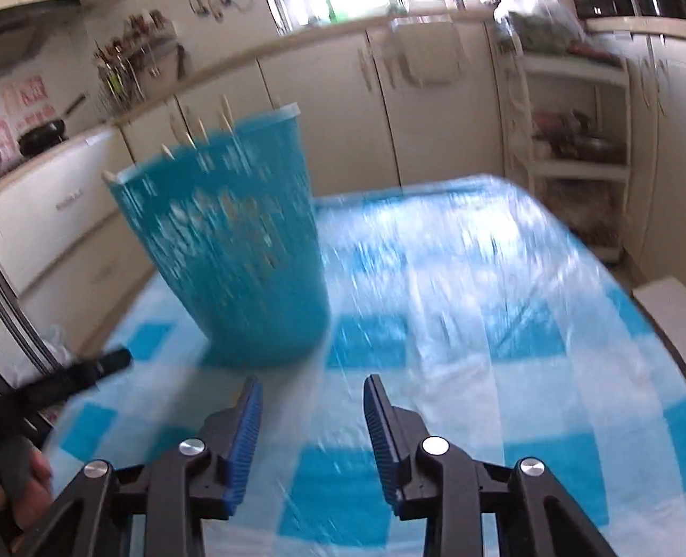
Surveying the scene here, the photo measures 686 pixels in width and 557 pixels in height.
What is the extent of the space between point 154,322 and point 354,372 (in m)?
0.229

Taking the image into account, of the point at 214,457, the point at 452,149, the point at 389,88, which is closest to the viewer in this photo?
the point at 214,457

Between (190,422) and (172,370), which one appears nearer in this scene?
(190,422)

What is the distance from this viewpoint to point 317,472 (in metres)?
0.151

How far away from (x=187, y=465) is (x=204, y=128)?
49.15 inches

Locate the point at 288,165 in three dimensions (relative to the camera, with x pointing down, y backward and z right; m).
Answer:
(-0.062, -0.169, -0.028)

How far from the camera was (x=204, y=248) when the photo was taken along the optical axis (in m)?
0.160

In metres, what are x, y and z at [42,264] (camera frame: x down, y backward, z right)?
(-0.074, -0.746, -0.995)

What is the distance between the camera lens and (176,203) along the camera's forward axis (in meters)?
0.143

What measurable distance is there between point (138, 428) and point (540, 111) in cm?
111.1

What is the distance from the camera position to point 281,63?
88.7 cm

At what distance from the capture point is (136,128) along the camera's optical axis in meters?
1.069

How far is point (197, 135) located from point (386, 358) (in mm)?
1197

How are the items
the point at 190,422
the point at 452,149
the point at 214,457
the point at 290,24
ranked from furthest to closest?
the point at 290,24 > the point at 452,149 > the point at 190,422 > the point at 214,457

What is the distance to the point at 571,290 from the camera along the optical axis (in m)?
0.214

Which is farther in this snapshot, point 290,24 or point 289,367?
point 290,24

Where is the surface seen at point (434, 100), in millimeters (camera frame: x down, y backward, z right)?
(-548, -875, 288)

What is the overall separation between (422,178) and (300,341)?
3.136ft

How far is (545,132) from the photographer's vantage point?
693 millimetres

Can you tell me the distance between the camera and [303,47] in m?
0.847

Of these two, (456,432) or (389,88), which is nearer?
(456,432)

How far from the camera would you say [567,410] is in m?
0.141

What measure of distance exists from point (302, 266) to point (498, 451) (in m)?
0.156
